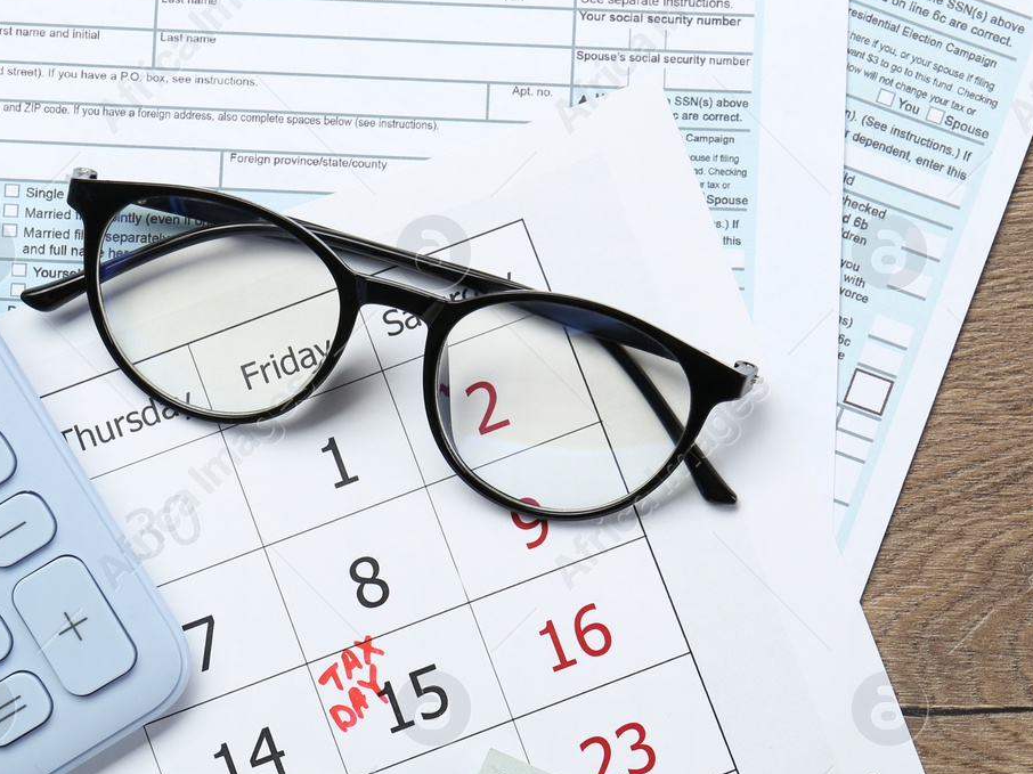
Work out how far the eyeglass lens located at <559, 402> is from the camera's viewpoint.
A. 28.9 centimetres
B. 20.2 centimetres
A
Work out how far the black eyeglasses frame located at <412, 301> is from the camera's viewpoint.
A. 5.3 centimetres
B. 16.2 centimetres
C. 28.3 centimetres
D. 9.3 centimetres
C
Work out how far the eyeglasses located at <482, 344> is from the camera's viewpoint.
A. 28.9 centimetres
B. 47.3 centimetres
A
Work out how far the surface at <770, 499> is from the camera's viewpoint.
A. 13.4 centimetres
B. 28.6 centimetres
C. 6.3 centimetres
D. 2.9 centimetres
B
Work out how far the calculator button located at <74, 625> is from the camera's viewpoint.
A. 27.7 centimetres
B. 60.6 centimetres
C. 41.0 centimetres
A
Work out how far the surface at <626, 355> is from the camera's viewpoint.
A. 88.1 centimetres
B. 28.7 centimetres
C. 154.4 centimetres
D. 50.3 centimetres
B
